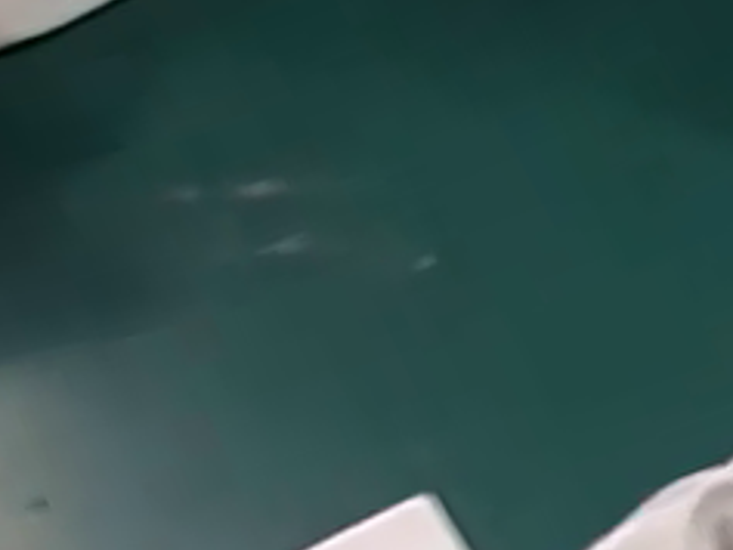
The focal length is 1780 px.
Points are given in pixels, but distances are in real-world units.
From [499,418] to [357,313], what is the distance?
65 millimetres

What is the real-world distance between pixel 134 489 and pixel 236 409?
0.144 ft

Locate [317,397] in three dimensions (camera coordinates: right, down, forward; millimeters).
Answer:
(-15, 37, 542)

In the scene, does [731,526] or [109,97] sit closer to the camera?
[731,526]

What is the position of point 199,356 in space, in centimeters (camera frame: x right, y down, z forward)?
(-4.9, 2.4, 52.5)

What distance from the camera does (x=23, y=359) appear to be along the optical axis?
51.5 centimetres

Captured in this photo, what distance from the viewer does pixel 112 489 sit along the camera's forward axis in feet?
1.818

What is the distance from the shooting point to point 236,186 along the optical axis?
0.519 meters

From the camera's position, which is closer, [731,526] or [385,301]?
[731,526]

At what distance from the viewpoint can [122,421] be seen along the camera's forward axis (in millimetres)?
537

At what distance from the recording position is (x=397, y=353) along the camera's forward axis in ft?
1.744

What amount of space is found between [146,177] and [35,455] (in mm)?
92

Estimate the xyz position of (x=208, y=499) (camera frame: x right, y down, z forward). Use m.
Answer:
(-0.050, 0.071, 0.562)

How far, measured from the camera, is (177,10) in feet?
1.818

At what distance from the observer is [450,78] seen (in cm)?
57.1

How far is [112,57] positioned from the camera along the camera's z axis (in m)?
0.545

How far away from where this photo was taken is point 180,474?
1.818 feet

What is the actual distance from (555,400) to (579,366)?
0.014m

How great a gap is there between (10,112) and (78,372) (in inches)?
3.27

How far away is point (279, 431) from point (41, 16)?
0.147 m
